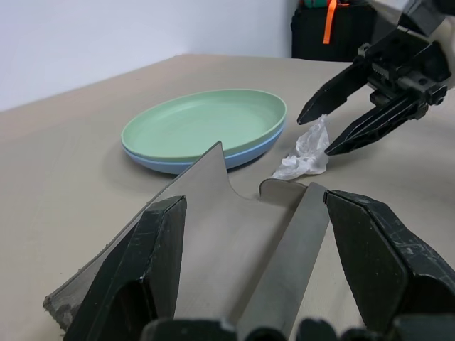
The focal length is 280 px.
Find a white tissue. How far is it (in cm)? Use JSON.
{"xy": [308, 159], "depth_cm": 24.5}
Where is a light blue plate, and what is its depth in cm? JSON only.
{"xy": [234, 160], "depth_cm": 25.5}
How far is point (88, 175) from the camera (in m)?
0.291
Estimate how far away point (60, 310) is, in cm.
8.9
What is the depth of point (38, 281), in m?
0.176
